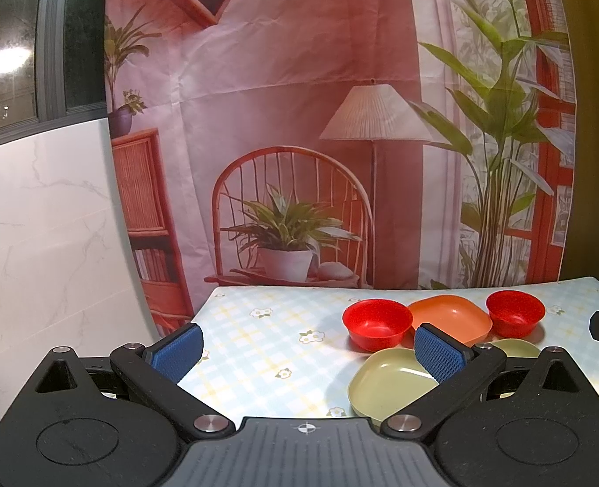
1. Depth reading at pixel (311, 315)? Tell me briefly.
Its depth is about 65.5 cm.
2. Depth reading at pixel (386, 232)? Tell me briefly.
Its depth is about 76.3 cm.
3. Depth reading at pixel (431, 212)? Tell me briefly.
Its depth is about 71.5 cm.
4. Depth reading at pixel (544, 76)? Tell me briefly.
Its depth is about 51.5 cm.
